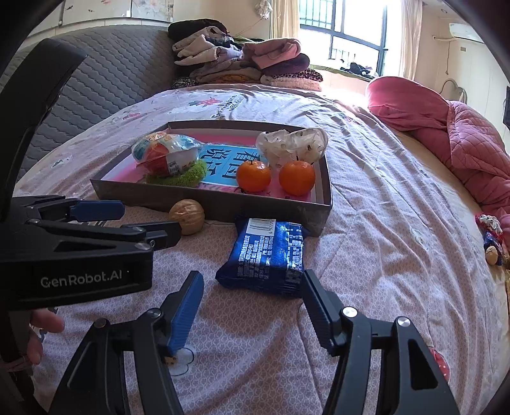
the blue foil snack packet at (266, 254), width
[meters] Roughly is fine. approximately 0.05m
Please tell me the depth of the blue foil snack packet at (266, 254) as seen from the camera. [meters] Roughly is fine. approximately 0.13m
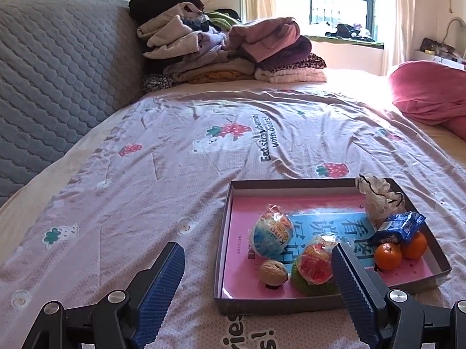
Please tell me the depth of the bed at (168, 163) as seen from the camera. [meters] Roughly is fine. approximately 0.51m
